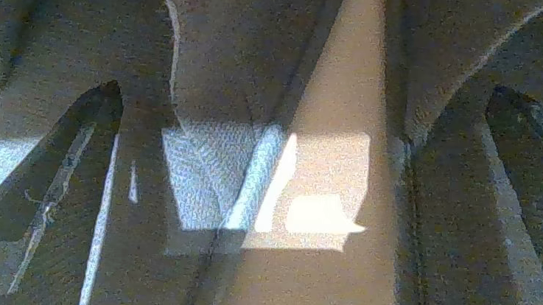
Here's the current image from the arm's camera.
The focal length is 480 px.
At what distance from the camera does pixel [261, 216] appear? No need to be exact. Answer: 6in.
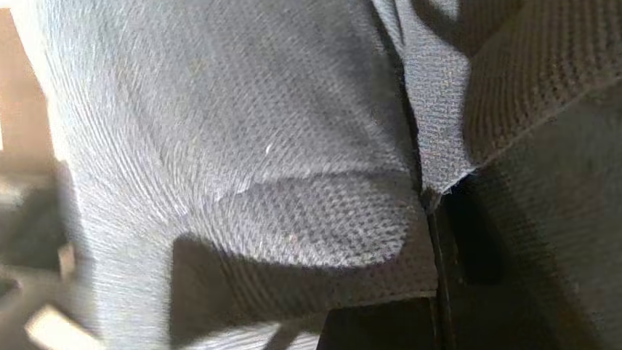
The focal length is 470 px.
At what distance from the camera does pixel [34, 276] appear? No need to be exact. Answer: 14in.
